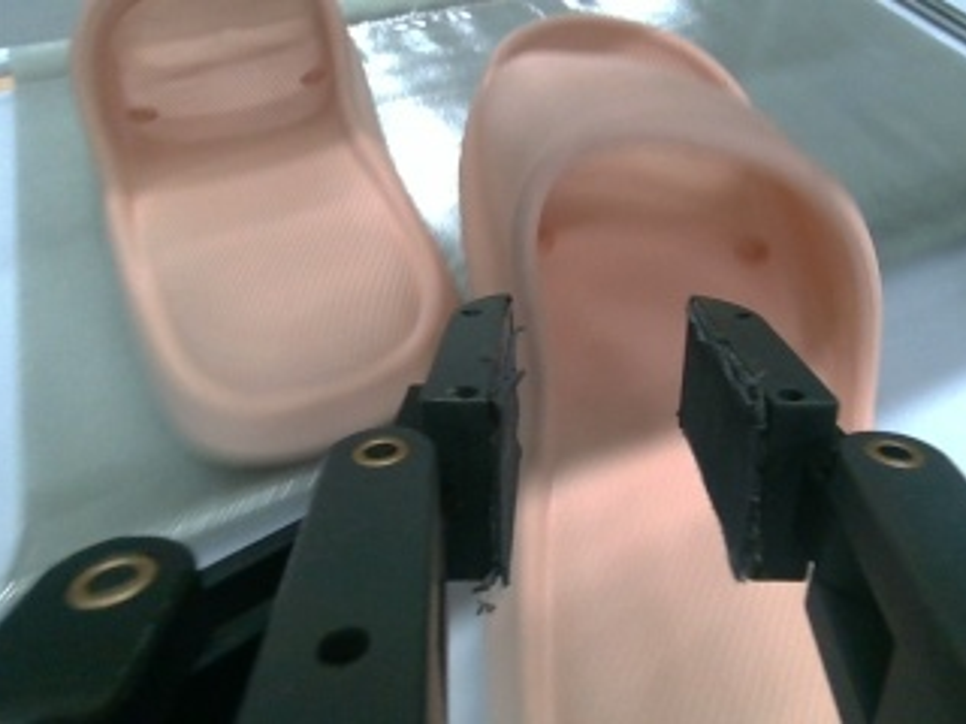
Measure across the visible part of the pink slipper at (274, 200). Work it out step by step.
Real span ≈ 8.4 cm
Edge pixels: (120, 258), (388, 159)
Span in pixels = sqrt((388 - 120)^2 + (258 - 159)^2) = 286 px
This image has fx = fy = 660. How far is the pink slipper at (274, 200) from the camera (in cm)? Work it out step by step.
Depth = focal length * real span / span in pixels = 660 * 8.4 / 286 = 19.4 cm
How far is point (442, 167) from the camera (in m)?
0.261
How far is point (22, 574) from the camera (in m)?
0.160
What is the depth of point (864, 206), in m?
0.258
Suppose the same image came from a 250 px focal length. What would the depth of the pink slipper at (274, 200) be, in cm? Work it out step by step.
Depth = focal length * real span / span in pixels = 250 * 8.4 / 286 = 7.3 cm
